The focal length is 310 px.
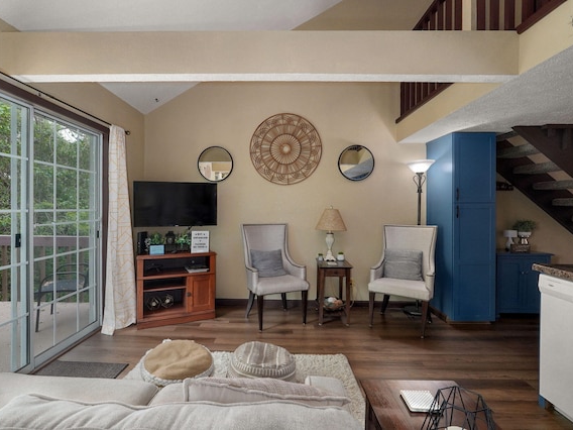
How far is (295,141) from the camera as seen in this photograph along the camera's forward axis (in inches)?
160

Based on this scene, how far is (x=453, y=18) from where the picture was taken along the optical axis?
2668 millimetres

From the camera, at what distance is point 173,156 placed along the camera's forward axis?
4063 mm

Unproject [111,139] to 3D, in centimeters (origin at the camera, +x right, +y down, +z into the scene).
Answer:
(-185, -79, 323)

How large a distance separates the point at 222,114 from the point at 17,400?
3.78 meters

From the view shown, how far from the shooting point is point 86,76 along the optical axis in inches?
82.8

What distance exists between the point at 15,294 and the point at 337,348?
2.63 m

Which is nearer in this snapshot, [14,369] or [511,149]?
[14,369]

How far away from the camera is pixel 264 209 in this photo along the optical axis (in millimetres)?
4079

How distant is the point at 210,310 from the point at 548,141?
3.92 metres

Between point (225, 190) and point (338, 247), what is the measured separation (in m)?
1.66

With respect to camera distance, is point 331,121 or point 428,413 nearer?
point 428,413

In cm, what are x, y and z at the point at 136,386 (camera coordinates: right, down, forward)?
(-62, 71, 128)

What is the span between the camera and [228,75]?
2.12m

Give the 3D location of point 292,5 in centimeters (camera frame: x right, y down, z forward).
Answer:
(6, -232, 345)

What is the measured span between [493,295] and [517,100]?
2.12 meters

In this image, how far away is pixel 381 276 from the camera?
3.74m

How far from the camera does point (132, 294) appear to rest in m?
3.32

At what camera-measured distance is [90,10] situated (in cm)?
218

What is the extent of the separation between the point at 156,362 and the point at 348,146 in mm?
3308

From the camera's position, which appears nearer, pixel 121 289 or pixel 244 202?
pixel 121 289

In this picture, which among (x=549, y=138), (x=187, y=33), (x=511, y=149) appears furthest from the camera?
(x=511, y=149)

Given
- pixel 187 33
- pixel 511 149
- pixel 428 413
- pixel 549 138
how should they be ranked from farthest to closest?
pixel 511 149 → pixel 549 138 → pixel 187 33 → pixel 428 413
